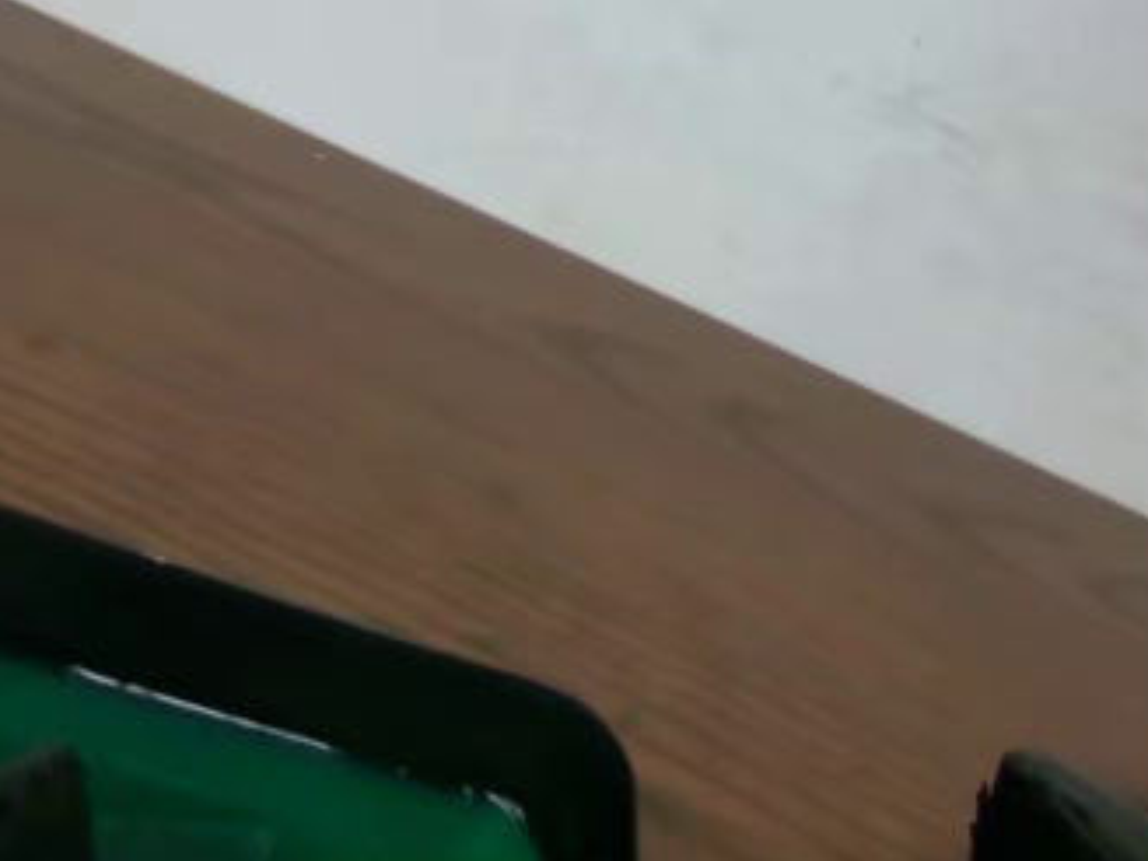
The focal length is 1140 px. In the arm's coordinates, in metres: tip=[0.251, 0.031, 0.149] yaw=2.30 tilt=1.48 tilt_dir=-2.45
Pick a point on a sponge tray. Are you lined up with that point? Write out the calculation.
Sponge tray: pixel (285, 736)
Where the gripper would land if it went straight down: below the picture
Offset right in the picture ≈ -0.003 m
Offset up in the picture ≈ 0.135 m
Picture right, in the arm's axes = (cos(yaw), sin(yaw)) = (cos(2.30), sin(2.30)) = (-0.666, 0.746)
Picture up, in the arm's axes = (-sin(yaw), cos(yaw)) = (-0.746, -0.666)
Move = offset right × picture right + offset up × picture up = -0.003 × (-0.666, 0.746) + 0.135 × (-0.746, -0.666) = (-0.099, -0.092) m
New position = tip + move = (0.251, 0.031) + (-0.099, -0.092) = (0.152, -0.061) m
Length of the move = √((-0.099)² + (-0.092)²) = 0.135 m
Lined up (within 0.02 m)? 0.135 ≥ 0.02, so no
